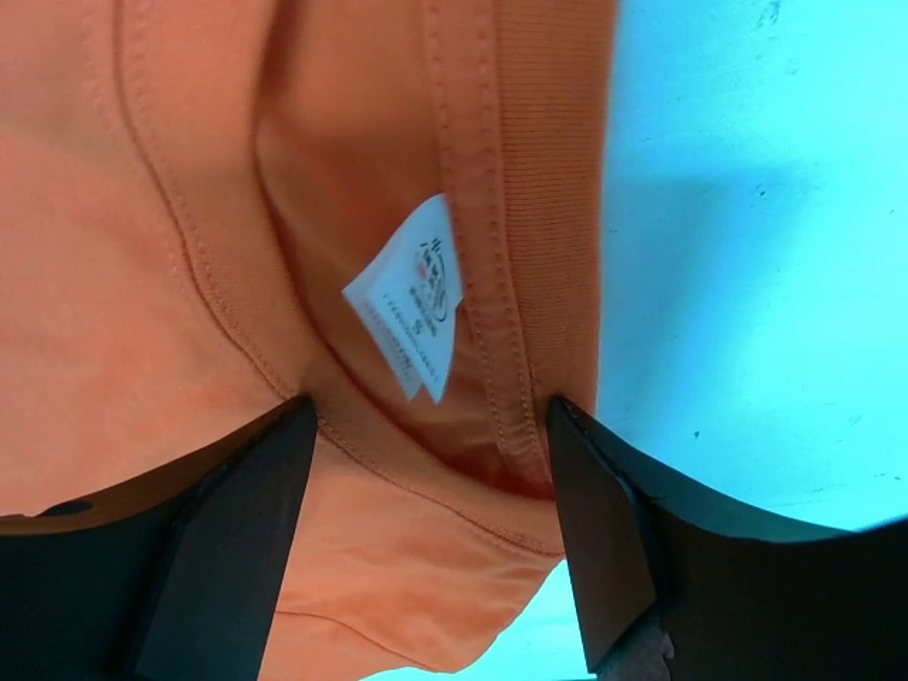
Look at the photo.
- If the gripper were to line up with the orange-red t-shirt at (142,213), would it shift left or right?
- Left.
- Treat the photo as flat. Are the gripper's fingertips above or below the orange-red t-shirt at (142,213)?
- Below.
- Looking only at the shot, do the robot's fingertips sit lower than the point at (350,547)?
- No.
